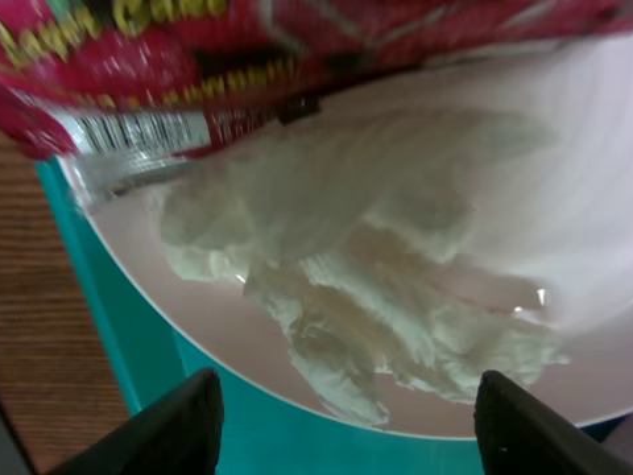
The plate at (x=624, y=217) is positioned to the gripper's right.
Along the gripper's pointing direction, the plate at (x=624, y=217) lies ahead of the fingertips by 3.2 cm.
